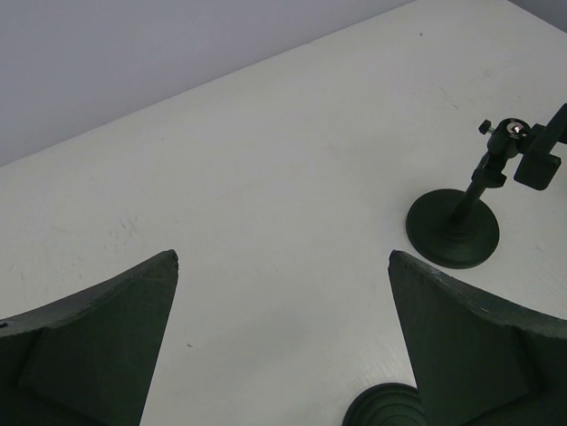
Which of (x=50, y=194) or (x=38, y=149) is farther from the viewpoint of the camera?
(x=38, y=149)

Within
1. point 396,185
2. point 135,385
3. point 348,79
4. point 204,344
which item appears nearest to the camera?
point 135,385

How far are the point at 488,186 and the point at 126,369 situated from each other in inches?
13.34

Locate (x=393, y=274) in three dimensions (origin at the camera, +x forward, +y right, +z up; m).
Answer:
(0.142, 0.044, -0.025)

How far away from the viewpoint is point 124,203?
524 millimetres

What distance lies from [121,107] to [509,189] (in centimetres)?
62.0

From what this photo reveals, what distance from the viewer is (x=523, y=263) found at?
422mm

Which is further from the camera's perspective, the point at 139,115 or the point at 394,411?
the point at 139,115

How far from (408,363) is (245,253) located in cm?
23.2

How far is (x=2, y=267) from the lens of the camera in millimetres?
486

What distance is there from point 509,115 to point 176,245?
1.767 feet

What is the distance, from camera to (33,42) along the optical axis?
483 millimetres

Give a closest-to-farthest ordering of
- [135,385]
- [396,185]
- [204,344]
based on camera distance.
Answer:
[135,385]
[204,344]
[396,185]

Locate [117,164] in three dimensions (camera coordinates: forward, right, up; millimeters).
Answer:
(566, -265, 77)

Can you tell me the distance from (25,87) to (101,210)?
21.1 cm

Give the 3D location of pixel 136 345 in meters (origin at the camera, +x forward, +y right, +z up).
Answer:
(0.108, -0.045, -0.041)

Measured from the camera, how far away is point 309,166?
529 millimetres

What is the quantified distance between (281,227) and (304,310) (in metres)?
0.118

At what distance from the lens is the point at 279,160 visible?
54.0cm

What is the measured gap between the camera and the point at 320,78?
63.2 centimetres

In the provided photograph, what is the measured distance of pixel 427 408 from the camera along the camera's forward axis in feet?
0.357

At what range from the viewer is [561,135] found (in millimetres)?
301

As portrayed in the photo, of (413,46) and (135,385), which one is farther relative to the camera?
(413,46)
